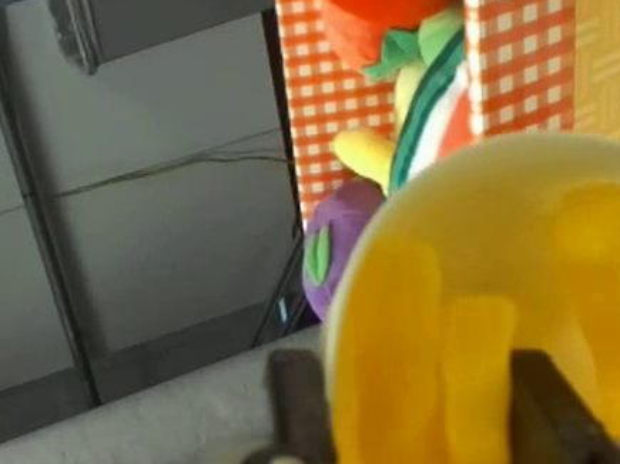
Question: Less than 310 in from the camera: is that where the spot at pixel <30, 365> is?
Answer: yes

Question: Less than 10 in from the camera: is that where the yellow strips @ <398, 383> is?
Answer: yes

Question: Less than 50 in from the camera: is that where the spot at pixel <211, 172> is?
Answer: no

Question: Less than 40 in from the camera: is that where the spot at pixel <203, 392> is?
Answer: no

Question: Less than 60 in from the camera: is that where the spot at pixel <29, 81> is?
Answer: no

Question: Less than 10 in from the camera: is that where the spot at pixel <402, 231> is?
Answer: yes

